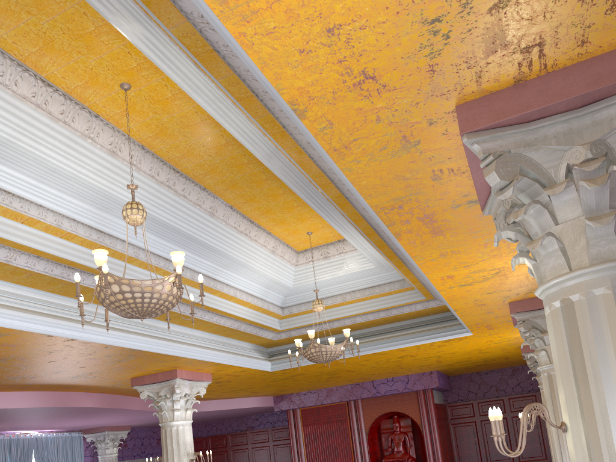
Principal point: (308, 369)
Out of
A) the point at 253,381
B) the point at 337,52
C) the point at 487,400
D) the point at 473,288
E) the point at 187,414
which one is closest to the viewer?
the point at 337,52

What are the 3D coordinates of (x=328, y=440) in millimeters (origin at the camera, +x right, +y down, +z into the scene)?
(599, 2114, 15312)

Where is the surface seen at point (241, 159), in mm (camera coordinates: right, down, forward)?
(-747, -2364, 5788)

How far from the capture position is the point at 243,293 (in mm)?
8401

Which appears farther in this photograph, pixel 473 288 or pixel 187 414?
pixel 187 414

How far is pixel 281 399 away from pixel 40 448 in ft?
22.9

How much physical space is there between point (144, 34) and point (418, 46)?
7.07ft

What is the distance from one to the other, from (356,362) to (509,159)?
27.0ft

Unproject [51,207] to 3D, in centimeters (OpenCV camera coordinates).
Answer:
(-253, -160, 508)

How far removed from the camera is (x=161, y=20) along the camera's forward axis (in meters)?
2.60

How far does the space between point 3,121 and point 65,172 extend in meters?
0.69

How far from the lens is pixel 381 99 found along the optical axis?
7.84ft

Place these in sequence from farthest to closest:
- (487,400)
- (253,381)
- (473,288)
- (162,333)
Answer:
(487,400)
(253,381)
(162,333)
(473,288)

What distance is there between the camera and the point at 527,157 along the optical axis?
8.16 ft

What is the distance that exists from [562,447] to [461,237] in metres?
3.82

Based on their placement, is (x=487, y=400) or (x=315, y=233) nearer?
(x=315, y=233)

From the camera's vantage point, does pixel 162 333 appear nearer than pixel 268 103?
No

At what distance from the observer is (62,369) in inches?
308

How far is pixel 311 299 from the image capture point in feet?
30.9

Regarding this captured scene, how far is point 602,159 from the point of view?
2.34 m

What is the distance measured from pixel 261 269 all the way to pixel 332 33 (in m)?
6.17

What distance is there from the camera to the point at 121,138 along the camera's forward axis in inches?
201

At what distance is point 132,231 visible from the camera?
236 inches
